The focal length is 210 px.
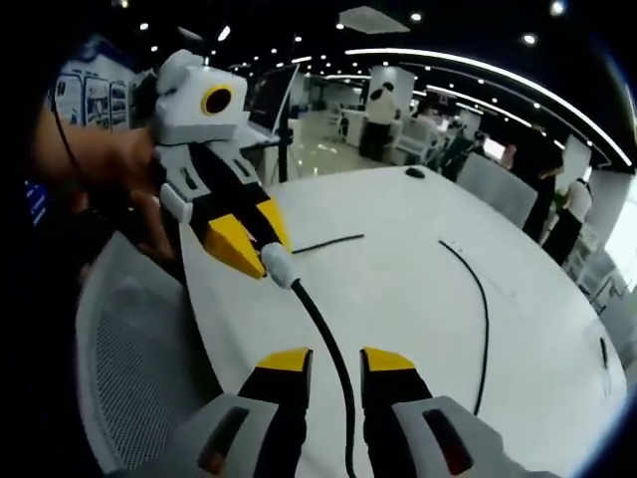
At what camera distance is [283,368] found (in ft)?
0.258

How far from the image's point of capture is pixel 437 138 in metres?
2.605

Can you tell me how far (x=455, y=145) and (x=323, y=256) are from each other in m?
2.765

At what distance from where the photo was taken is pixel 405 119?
264.9 cm

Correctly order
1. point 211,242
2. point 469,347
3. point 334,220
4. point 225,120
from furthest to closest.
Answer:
point 334,220 → point 469,347 → point 225,120 → point 211,242

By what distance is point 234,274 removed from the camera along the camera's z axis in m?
0.351

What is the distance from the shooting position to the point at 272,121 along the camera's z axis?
1.714 feet

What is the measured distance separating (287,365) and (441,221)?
656 mm

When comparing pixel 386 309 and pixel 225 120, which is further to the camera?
pixel 386 309

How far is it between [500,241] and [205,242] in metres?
0.845

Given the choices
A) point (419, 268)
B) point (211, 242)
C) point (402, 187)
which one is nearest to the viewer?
point (211, 242)

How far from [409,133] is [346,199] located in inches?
112.76

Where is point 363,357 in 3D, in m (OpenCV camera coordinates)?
(0.018, 0.053, 0.093)

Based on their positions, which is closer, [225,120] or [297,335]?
[225,120]

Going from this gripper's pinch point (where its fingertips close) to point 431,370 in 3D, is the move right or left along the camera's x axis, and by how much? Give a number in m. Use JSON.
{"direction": "right", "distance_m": 0.153}

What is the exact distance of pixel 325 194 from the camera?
0.617 m

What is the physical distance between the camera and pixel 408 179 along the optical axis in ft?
2.759

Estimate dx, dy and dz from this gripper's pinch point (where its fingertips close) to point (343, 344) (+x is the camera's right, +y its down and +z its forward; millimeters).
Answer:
(19, 77, 157)

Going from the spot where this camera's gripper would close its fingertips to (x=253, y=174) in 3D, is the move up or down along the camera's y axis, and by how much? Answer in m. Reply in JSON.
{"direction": "up", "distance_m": 0.123}

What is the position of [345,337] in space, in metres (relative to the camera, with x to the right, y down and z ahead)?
(0.027, 0.131, 0.292)

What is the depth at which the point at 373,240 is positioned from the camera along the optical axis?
1.557 feet

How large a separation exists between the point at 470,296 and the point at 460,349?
14.2 centimetres

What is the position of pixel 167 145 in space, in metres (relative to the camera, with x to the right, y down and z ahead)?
(-0.125, -0.080, 0.114)

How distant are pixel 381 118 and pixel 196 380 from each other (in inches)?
147.67

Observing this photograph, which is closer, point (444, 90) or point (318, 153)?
point (318, 153)

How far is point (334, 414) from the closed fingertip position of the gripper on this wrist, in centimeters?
16.4

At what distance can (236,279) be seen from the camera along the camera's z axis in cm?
34.3
